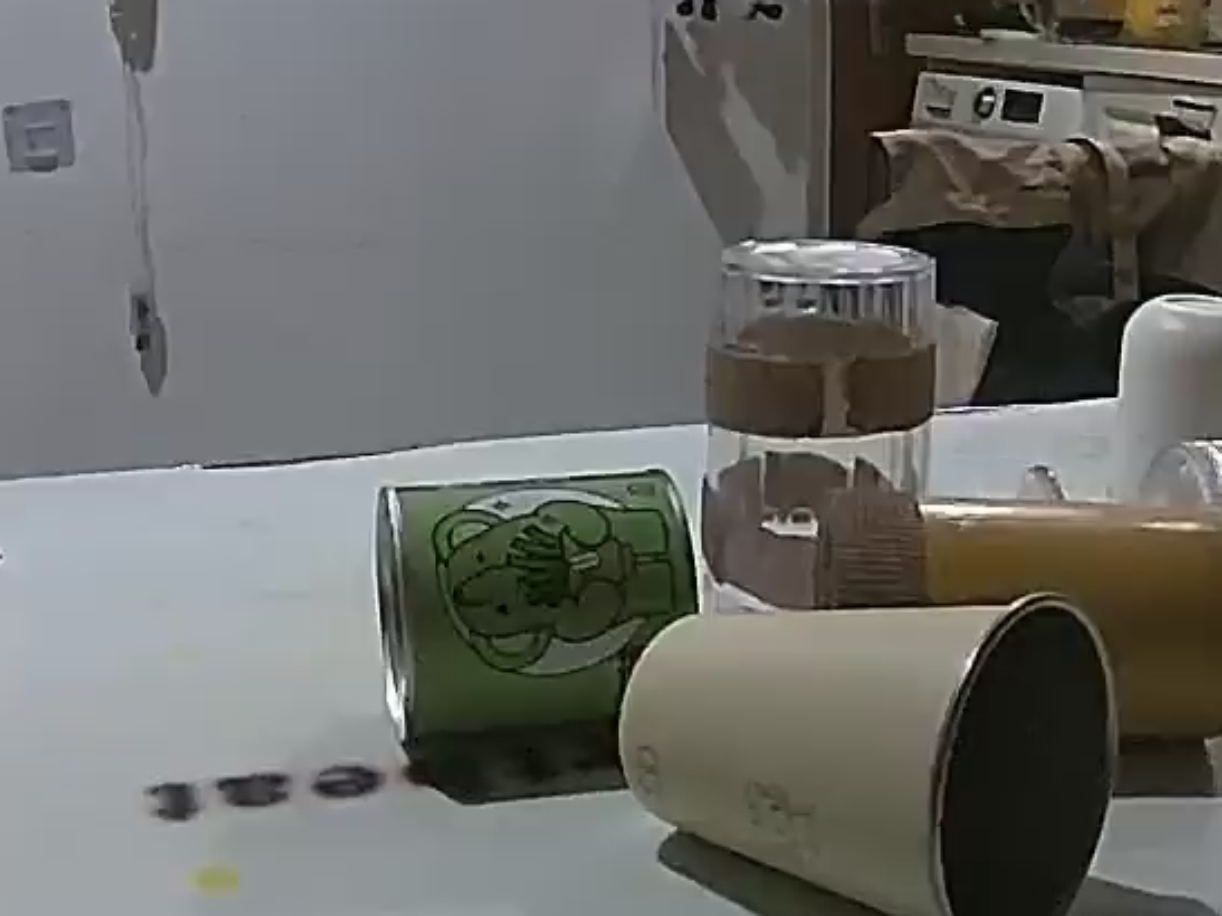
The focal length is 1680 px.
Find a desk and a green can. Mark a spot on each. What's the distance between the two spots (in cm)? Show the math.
Desk: at (45, 722), depth ≈ 50.4 cm
Green can: at (541, 599), depth ≈ 45.2 cm
Gap across the image ≈ 15.6 cm
Depth gap = 50.4 − 45.2 = 5.2 cm
Total distance = √(gap across the image² + depth gap²) = √(15.6² + 5.2²) = 16.4 cm
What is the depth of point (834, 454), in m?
0.507
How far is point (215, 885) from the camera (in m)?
0.405
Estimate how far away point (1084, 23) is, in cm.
296.7
